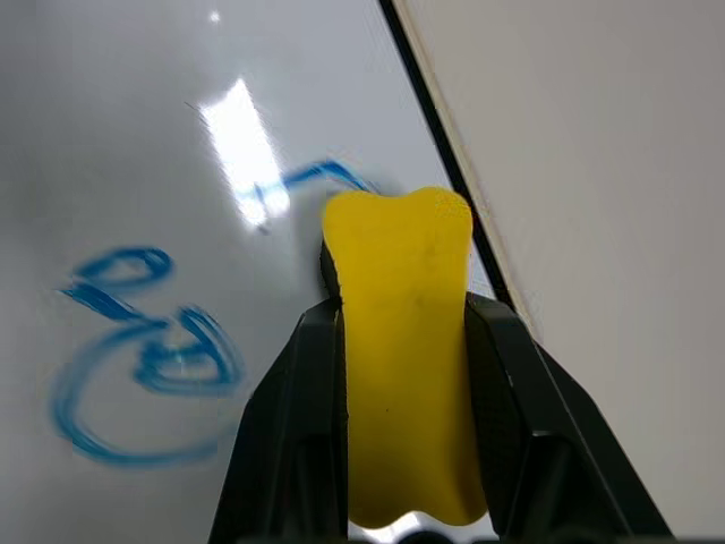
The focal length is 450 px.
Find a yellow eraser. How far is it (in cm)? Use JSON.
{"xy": [403, 341], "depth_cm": 8.5}
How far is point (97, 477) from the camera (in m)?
0.097
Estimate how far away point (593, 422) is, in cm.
6.4
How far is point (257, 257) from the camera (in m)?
0.112
